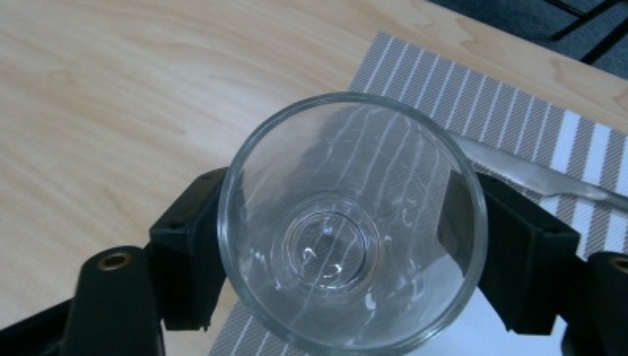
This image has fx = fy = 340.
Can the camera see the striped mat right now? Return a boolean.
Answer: true
